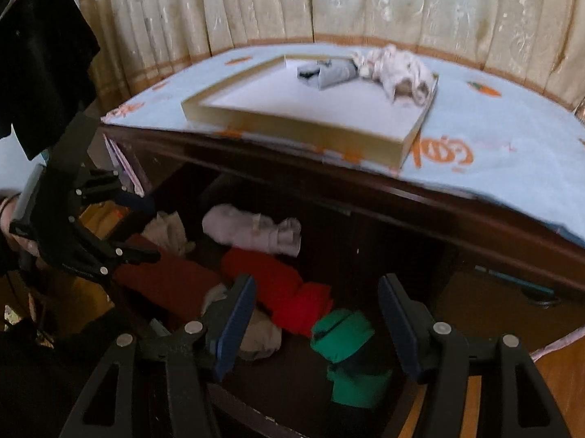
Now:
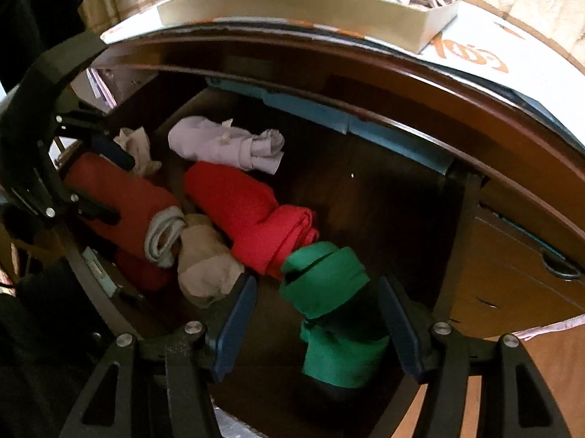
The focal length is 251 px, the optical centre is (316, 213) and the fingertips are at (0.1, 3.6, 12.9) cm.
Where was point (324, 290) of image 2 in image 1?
[343, 342]
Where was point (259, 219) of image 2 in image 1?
[289, 294]
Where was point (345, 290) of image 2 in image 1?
[358, 341]
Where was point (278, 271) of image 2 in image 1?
[309, 332]
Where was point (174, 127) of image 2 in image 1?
[206, 214]
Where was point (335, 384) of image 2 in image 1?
[355, 406]
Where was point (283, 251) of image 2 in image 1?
[312, 317]
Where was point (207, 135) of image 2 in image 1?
[238, 224]
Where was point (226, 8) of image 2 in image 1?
[246, 123]
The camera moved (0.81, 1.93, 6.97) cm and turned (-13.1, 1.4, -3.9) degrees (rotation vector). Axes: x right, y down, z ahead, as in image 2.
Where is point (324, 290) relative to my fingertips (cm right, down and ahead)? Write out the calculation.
Same point in image 1: (343, 342)
Lens distortion: too large to triangulate
Depth ~ 14.7 cm
Right of the camera ~ 0.5 cm
Down from the camera ~ 4.7 cm
Offset = (right, down, depth) - fingertips = (0.5, 4.7, 14.7) - (0.1, 3.6, 12.9) = (0.4, 1.1, 1.8) cm
Between the fingers? maybe
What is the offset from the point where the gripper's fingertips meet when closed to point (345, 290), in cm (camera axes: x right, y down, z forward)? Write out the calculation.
Same point in image 1: (358, 341)
Lens distortion: too large to triangulate
Depth ~ 14.7 cm
Right of the camera ~ 1.8 cm
Down from the camera ~ 4.7 cm
Offset = (right, down, depth) - fingertips = (1.8, 4.7, 14.7) - (0.1, 3.6, 12.9) = (1.7, 1.1, 1.8) cm
Between the fingers? maybe
